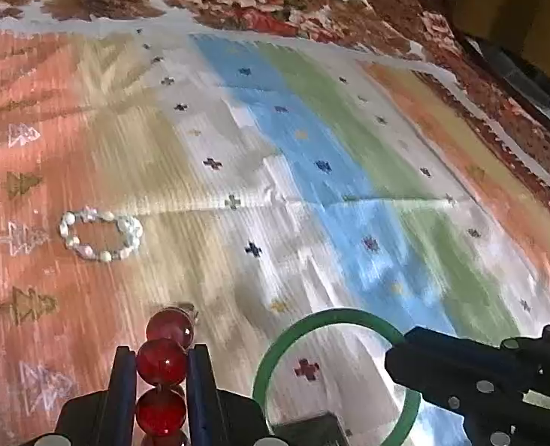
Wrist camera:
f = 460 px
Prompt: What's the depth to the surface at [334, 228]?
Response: roughly 18.4 in

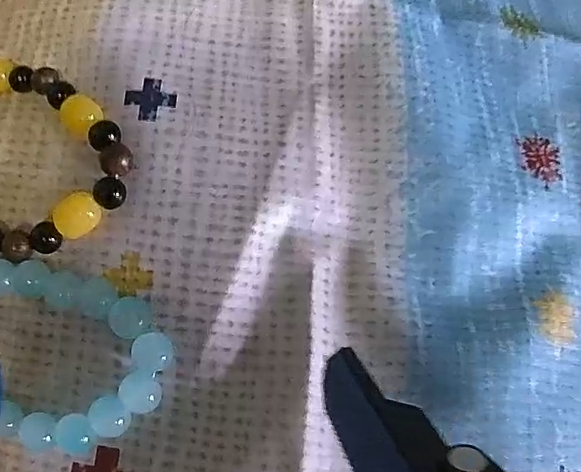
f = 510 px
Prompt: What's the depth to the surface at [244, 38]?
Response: roughly 6.6 in

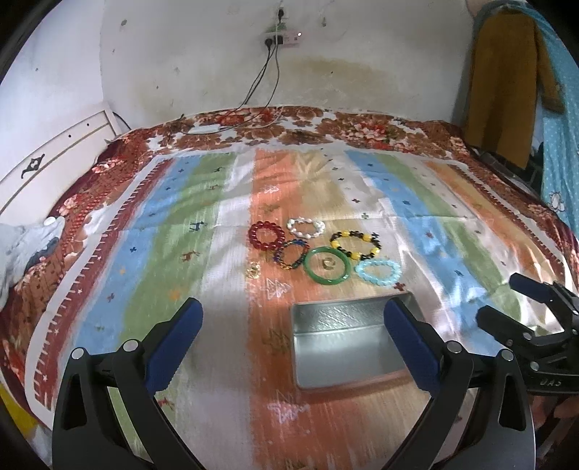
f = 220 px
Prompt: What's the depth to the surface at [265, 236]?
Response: roughly 15.6 in

